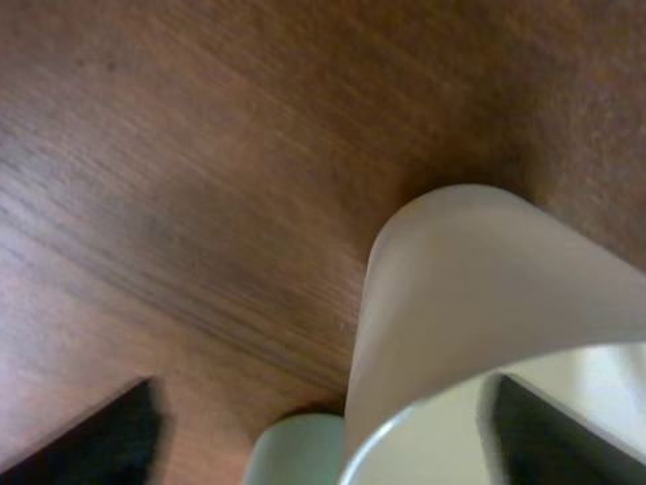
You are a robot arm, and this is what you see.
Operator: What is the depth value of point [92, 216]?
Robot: 147 mm
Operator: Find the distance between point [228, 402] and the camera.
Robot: 184 mm
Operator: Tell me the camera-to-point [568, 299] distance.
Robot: 62 mm
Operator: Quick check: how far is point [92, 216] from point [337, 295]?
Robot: 87 mm
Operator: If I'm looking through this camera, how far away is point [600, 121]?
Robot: 124 mm
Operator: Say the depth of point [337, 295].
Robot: 156 mm
